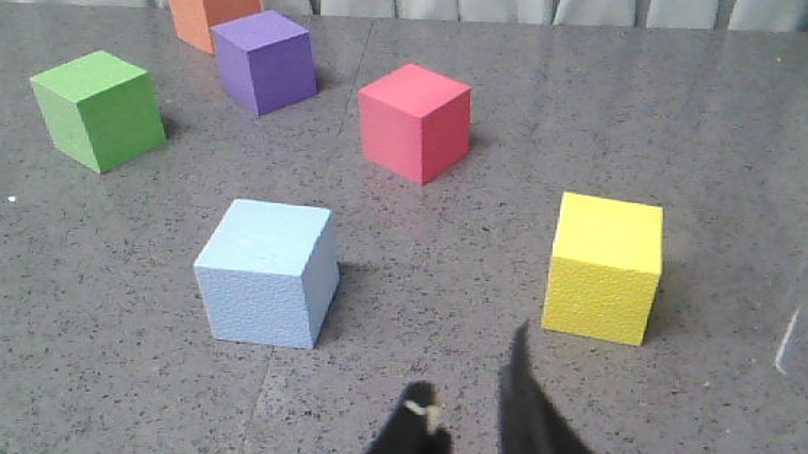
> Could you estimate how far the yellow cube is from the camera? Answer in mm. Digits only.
391
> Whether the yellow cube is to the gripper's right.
Yes
